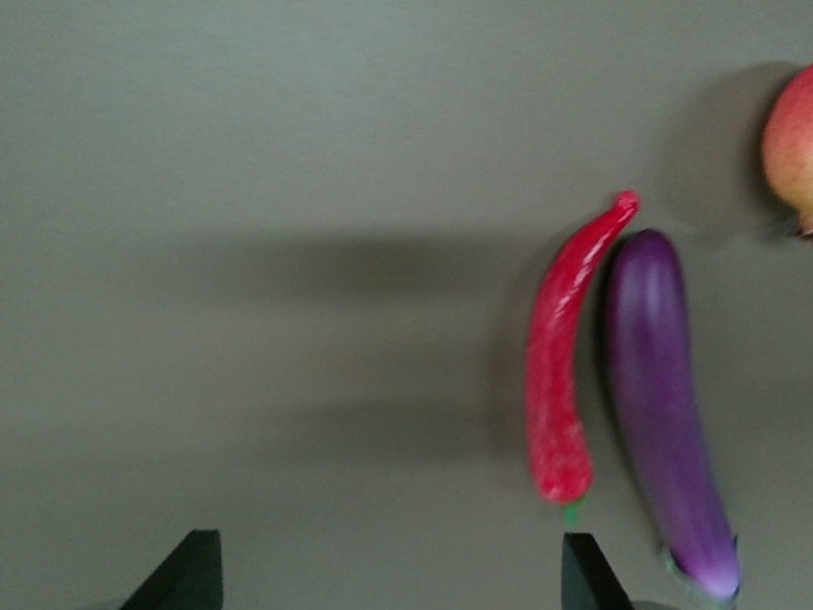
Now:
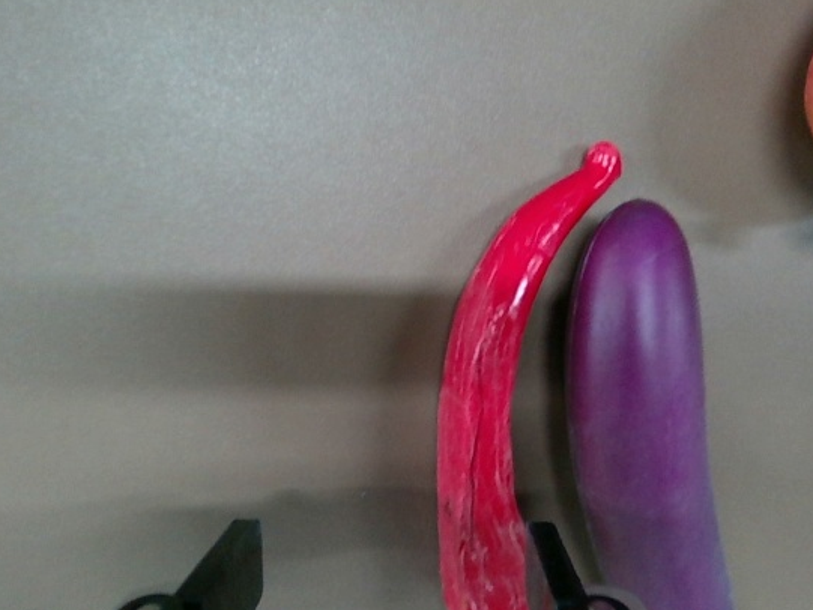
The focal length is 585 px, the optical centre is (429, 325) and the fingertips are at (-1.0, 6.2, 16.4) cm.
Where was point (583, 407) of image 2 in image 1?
[615, 355]
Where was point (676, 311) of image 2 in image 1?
[672, 299]
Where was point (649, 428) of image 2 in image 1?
[656, 367]
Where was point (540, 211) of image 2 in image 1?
[586, 238]
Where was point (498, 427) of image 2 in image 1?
[564, 368]
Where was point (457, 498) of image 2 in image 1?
[540, 409]
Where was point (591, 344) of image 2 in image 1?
[619, 319]
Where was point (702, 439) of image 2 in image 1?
[689, 372]
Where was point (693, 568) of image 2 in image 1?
[685, 446]
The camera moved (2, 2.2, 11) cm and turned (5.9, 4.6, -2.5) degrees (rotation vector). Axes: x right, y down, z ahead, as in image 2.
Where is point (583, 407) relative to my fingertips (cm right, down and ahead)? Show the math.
Match in image 1: (615, 355)
Lens distortion: small, but the parallax is too slight for a reliable depth
Depth: about 16.3 cm
Right of the camera = (x - centre x) * depth / focal length = (583 - 429) * 16.3 / 585 = 4.3 cm
Down from the camera = (y - centre y) * depth / focal length = (407 - 325) * 16.3 / 585 = 2.3 cm
From the fingertips = (right, down, depth) - fingertips = (4.3, 2.3, 16.3) - (-1.0, 6.2, 16.4) = (5.3, -3.9, -0.1) cm
If I closed now, would that point be between the fingertips? no
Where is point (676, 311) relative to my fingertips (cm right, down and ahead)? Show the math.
Match in image 1: (672, 299)
Lens distortion: small
With the camera's turn undone = (672, 299) rotated by (-5.9, -4.6, 2.5) degrees = (618, 369)
Disparity in x = 618 - 676 = -58 px
Pixels from centre = 618 - 429 = 189 px
Depth = (focal length * move right - pixels from centre * move ahead) / disparity = (585 * 2 - 189 * 11) / (-58) = (1170 - 2079) / (-58) = -909 / (-58) = 15.7 cm
Right of the camera = (x - centre x) * depth / focal length = (676 - 429) * 15.7 / 585 = 6.6 cm
Down from the camera = (y - centre y) * depth / focal length = (311 - 325) * 15.7 / 585 = -0.4 cm
From the fingertips = (right, down, depth) - fingertips = (6.6, -0.4, 15.7) - (-1.0, 6.2, 16.4) = (7.6, -6.6, -0.7) cm
If I closed now, would that point be between the fingertips? no
